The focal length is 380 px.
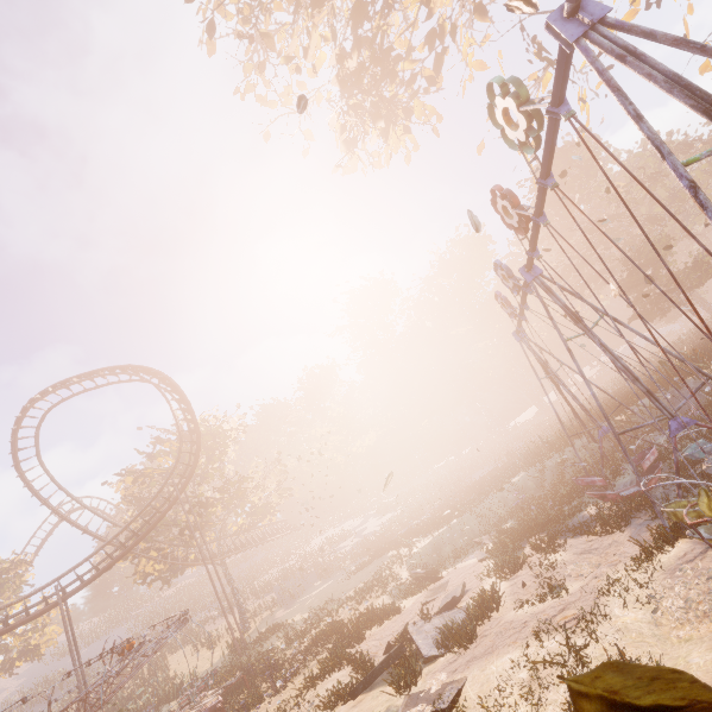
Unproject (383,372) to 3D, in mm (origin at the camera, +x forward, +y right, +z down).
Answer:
(73341, 5210, 3374)

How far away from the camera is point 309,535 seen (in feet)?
203

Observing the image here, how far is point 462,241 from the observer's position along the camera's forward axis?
69.7m

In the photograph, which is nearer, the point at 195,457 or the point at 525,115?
the point at 525,115

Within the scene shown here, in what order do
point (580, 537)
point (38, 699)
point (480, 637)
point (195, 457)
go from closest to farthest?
point (480, 637) < point (580, 537) < point (195, 457) < point (38, 699)

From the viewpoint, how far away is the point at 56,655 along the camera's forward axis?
171 feet

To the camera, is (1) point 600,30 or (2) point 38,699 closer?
(1) point 600,30

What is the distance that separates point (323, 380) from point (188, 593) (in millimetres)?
39751

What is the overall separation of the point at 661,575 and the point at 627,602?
764mm

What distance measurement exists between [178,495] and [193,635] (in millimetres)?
20579

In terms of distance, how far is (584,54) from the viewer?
368 cm

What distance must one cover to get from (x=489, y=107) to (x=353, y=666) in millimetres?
13808

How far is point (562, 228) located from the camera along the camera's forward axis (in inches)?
1984

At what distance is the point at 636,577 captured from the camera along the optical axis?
22.7 ft

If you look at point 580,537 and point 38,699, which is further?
point 38,699

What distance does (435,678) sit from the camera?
26.0ft

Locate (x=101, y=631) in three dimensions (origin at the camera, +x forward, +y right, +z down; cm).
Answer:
(5920, -4068, 4419)

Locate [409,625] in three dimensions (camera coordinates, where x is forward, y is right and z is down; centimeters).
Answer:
(1084, 154, 782)

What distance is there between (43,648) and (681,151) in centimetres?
8106

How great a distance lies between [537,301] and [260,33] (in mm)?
59565

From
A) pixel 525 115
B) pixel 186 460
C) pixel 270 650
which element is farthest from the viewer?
pixel 186 460

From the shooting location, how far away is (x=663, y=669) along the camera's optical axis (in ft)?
2.74

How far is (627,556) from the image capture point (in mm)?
7992
